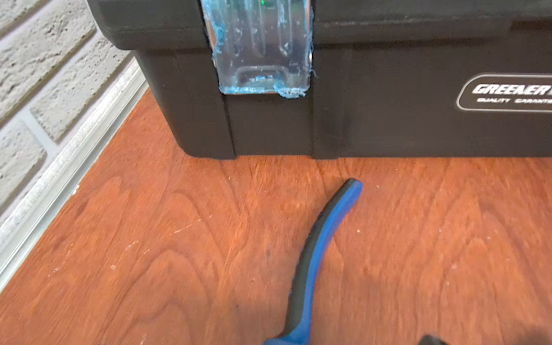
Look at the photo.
camera range to the point at (459, 50) ... 5.7 inches.
the point at (460, 212)-to-point at (24, 66) depth gap ... 2.8 inches.
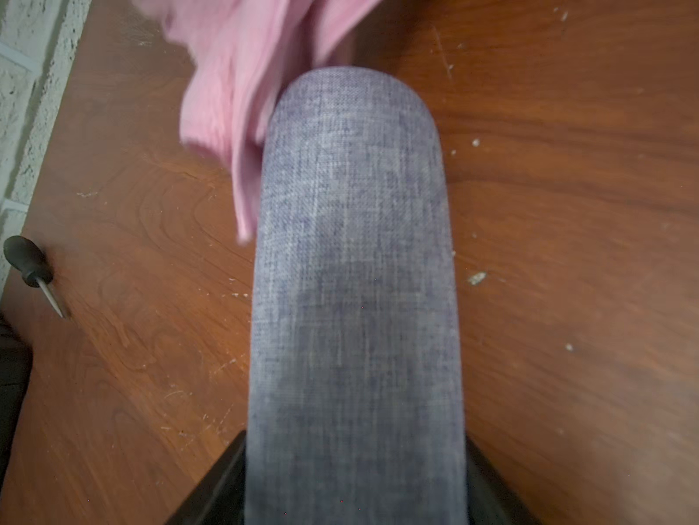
camera range to the point at (332, 199) ... 3.1 inches.
the point at (145, 459)-to-point at (54, 159) depth gap ... 8.5 inches.
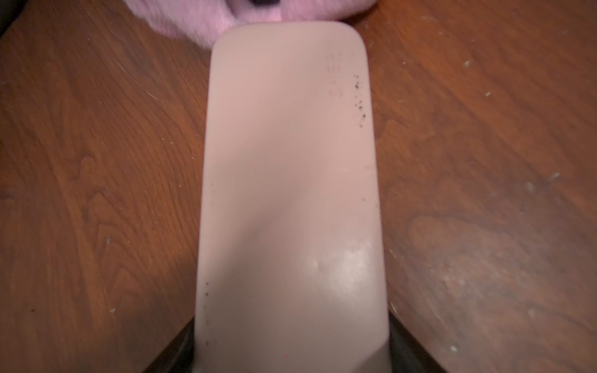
camera range to the point at (395, 276) ... 3.8 inches.
the point at (422, 312)-to-point at (91, 71) depth gap ... 3.3 inches.
